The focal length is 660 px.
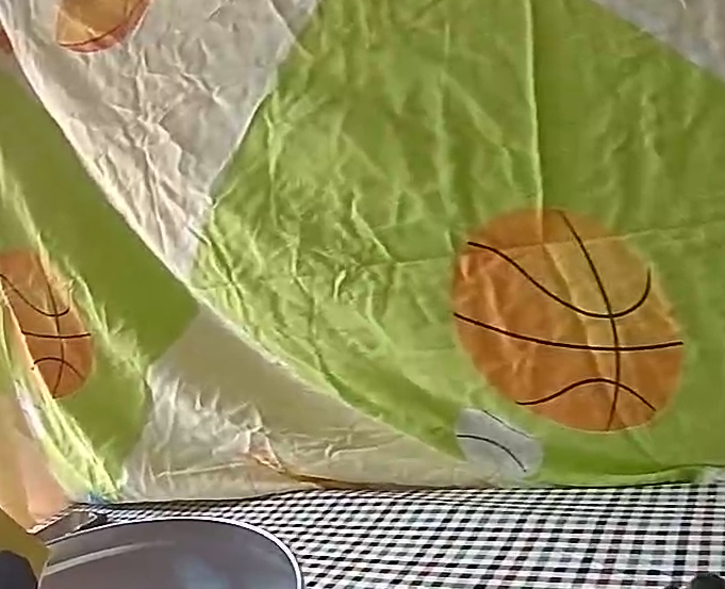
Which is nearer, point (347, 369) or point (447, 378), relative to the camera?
point (447, 378)

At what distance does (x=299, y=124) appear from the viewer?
490mm

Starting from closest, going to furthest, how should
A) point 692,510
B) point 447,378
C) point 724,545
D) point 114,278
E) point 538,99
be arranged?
1. point 724,545
2. point 692,510
3. point 538,99
4. point 447,378
5. point 114,278

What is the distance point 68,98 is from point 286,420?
0.393 metres

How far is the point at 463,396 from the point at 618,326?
0.125 metres

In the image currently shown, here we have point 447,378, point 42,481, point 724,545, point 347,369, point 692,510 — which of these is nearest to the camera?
point 724,545

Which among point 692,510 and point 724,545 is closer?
point 724,545

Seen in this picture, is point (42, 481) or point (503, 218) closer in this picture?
point (503, 218)

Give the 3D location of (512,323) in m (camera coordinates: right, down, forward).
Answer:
(0.102, 0.019, 0.440)

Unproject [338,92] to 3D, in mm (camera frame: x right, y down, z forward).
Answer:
(-25, -152, 478)

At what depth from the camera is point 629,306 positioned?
0.406m

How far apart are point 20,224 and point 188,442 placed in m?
0.307

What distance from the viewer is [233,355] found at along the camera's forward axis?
1.845ft

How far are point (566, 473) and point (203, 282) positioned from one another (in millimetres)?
340

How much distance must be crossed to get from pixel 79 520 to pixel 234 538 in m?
0.360

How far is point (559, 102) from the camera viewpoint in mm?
414

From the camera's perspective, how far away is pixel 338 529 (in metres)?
0.465

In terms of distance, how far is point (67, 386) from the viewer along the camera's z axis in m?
0.623

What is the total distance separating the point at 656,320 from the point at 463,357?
13.7 cm

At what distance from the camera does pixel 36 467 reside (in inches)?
27.48

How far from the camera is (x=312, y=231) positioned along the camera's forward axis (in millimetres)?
497

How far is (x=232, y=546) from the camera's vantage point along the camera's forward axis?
33.3cm

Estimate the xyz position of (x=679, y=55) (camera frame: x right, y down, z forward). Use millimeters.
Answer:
(192, -170, 380)
